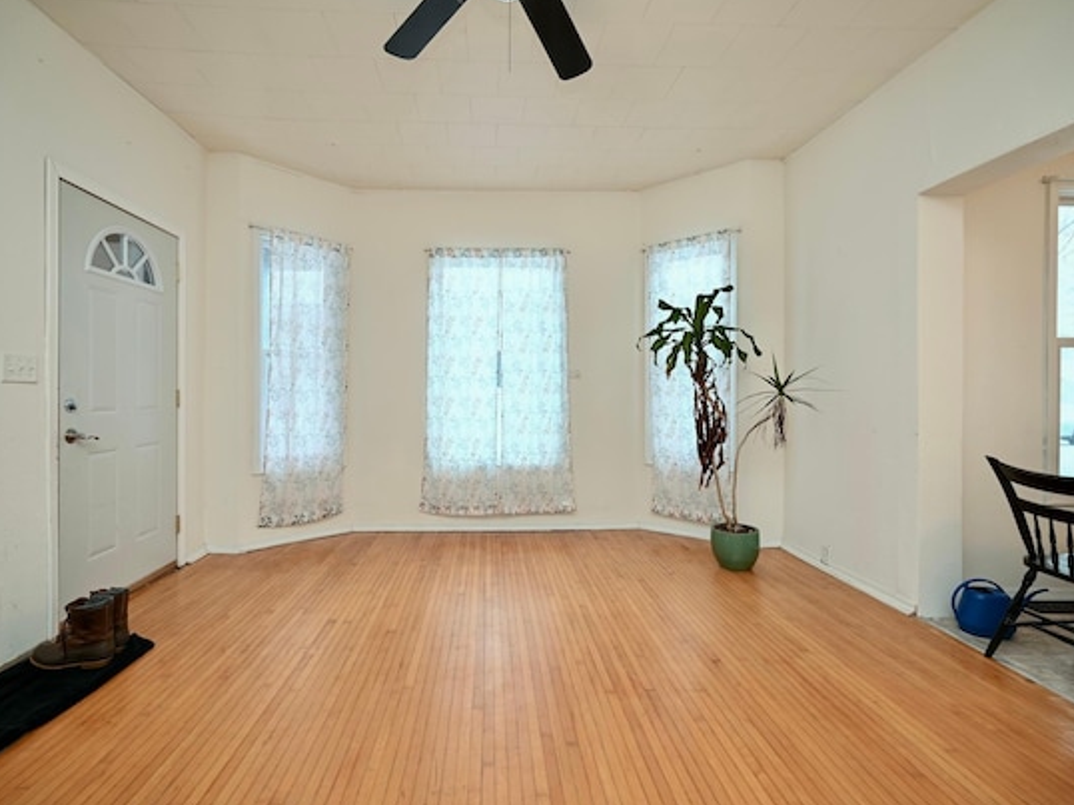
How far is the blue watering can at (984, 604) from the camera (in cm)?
261.5
